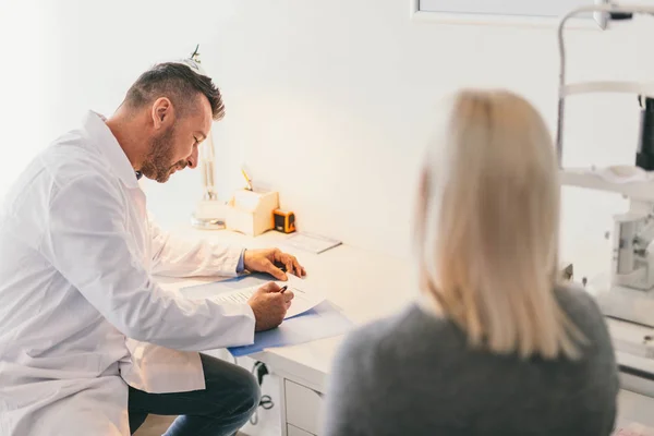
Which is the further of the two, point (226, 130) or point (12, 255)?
point (226, 130)

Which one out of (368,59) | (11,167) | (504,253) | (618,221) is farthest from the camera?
(11,167)

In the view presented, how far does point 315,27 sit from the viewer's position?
229cm

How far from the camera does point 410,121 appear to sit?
7.15ft

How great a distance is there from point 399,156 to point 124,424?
993mm

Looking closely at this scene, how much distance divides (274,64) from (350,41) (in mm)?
298

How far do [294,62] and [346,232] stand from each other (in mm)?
515

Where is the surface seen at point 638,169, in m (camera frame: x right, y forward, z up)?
(0.59, 1.56, 0.09)

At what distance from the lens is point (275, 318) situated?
6.01 feet

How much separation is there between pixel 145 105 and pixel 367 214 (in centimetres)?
75

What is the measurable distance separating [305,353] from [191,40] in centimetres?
130

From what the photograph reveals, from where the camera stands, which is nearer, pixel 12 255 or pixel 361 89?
pixel 12 255

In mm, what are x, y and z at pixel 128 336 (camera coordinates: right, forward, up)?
(-423, 1746, -251)

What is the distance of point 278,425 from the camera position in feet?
8.64

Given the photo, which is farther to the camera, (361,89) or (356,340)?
(361,89)

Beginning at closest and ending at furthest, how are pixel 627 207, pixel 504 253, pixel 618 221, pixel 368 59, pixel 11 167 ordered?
pixel 504 253 → pixel 618 221 → pixel 627 207 → pixel 368 59 → pixel 11 167

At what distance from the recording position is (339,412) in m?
1.04

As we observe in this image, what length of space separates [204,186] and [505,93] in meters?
1.72

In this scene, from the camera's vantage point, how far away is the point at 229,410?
6.73 feet

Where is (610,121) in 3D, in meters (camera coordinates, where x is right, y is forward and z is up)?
(0.64, 1.85, 0.22)

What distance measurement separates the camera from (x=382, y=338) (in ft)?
3.35

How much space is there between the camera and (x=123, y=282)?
5.43ft

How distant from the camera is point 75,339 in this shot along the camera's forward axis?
5.85 feet
